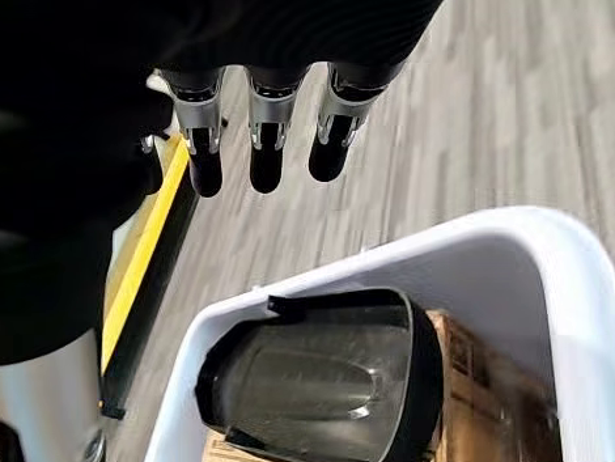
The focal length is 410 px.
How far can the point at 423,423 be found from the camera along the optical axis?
246 mm

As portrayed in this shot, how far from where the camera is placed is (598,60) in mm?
789

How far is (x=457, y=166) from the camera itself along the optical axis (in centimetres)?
87.6

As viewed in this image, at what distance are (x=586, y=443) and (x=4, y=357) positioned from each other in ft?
0.579

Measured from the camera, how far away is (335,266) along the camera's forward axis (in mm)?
295

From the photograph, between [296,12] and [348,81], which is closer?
[296,12]

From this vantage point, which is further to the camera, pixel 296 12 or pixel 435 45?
pixel 435 45

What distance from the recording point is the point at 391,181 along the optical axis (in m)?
0.964

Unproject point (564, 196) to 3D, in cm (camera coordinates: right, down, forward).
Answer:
(38.8, -5.0, 70.8)

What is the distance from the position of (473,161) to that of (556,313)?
73.0 cm

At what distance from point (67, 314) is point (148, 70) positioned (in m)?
0.039

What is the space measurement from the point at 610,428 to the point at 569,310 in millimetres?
43

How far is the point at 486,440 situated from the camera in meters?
0.274

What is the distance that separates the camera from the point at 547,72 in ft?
2.772

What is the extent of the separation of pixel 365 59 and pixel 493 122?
2.829 ft

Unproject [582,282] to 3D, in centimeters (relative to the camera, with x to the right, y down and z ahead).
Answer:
(10.7, 2.1, 18.1)

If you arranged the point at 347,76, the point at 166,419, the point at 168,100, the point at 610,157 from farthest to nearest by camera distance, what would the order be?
the point at 610,157, the point at 166,419, the point at 347,76, the point at 168,100

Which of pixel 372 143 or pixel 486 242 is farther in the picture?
pixel 372 143

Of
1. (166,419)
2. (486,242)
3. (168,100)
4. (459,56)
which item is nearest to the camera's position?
(168,100)

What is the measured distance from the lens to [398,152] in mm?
994

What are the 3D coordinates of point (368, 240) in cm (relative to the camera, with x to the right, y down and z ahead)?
(12.8, 2.1, 92.5)

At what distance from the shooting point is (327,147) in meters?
0.166

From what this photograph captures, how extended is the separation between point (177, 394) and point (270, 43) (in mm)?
378
